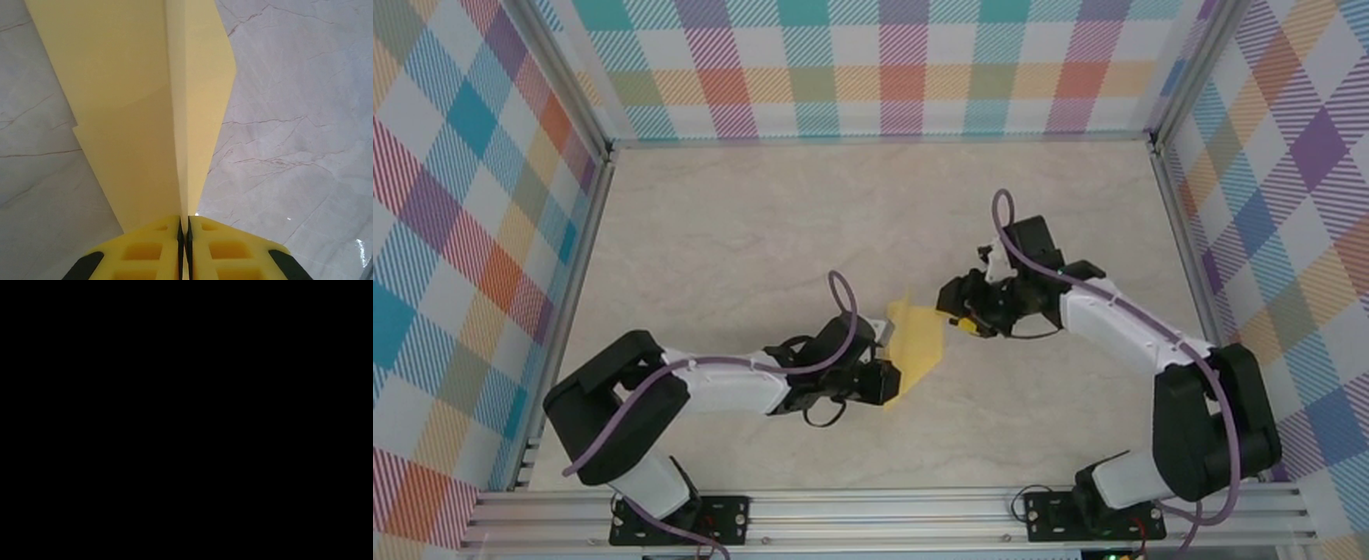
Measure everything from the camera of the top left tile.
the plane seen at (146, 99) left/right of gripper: Left
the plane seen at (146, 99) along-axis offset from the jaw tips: 3.9 cm
